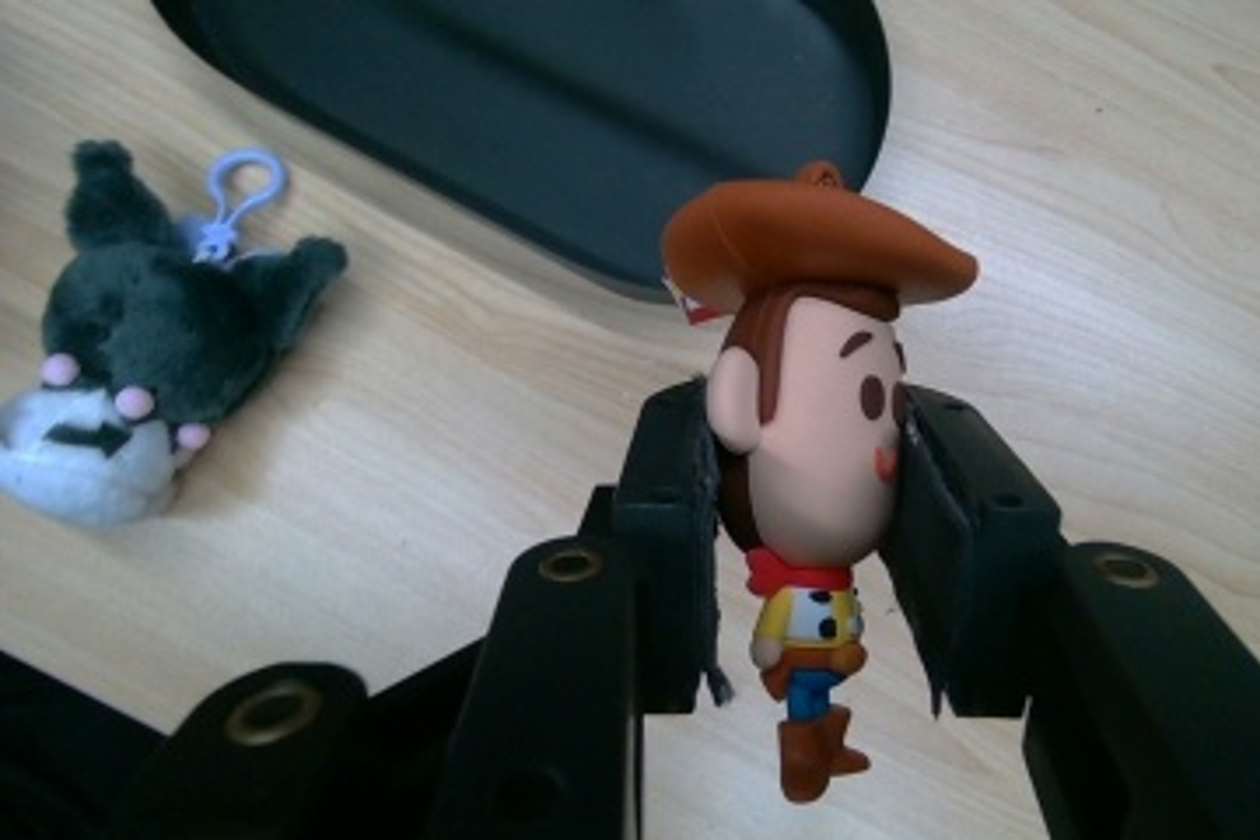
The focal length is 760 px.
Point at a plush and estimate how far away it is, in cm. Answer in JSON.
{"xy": [173, 320], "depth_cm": 25.1}
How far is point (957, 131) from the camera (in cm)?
30.5
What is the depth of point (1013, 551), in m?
0.07
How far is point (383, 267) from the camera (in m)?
0.30
